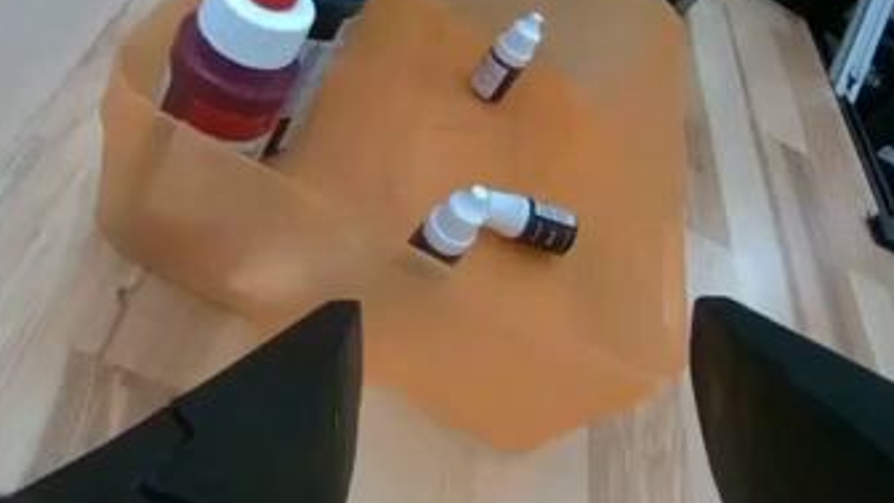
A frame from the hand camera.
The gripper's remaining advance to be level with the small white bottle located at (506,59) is 305 millimeters.
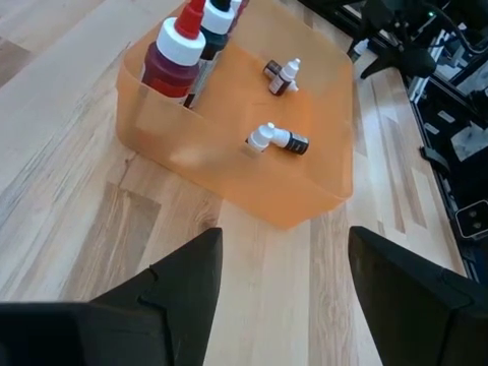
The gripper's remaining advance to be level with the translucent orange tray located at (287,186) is 128 millimeters.
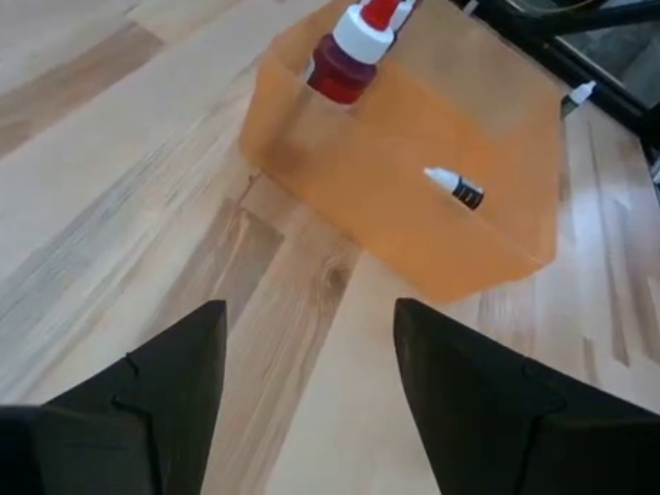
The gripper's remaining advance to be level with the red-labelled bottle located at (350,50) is 144 millimeters.
